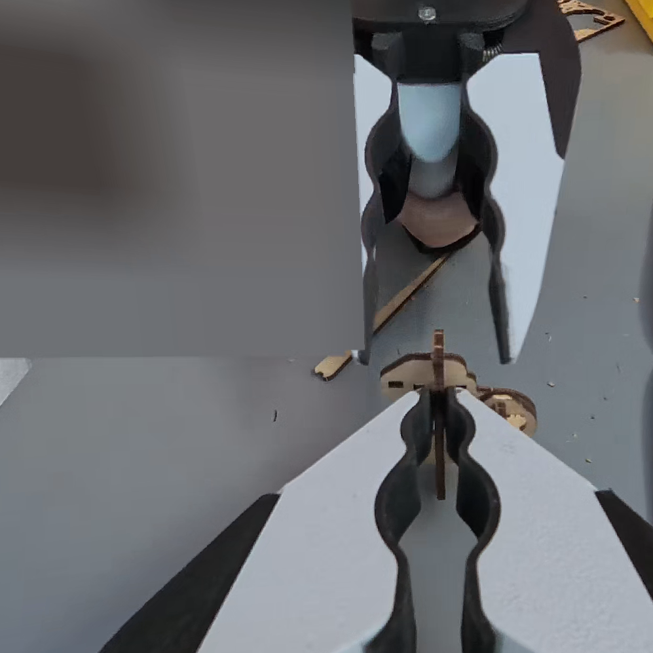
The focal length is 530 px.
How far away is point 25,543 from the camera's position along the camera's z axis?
195 millimetres

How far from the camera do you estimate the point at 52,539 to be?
0.194 metres

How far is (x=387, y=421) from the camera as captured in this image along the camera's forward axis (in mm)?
113

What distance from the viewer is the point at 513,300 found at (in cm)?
14.6

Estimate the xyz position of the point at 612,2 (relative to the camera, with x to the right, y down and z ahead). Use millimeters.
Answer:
(286, -307, 538)

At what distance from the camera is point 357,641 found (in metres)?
0.062

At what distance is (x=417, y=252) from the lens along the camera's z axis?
286mm

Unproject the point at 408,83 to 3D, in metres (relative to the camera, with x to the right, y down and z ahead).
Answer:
(0.034, -0.084, 0.211)

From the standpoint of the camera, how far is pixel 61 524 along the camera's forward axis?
0.198 meters

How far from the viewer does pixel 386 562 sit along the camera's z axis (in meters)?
0.075

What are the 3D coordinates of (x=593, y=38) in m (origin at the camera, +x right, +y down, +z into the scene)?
(0.236, -0.241, 0.472)

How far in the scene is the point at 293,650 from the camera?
0.063 metres
